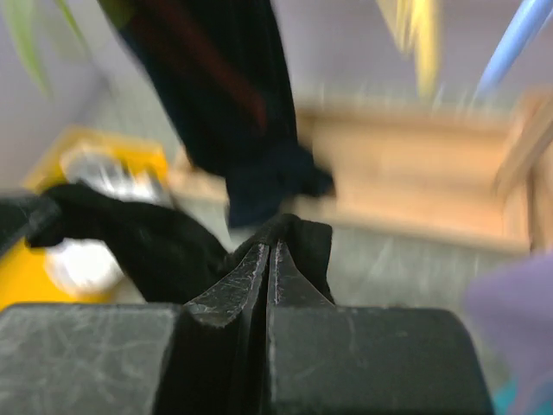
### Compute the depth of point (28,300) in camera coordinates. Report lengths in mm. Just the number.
584

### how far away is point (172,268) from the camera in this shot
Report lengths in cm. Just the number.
21.6

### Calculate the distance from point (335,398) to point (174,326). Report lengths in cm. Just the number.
1.7

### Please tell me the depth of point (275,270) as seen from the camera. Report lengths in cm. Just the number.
10.5

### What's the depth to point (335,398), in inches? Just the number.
1.1

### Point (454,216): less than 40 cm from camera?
No

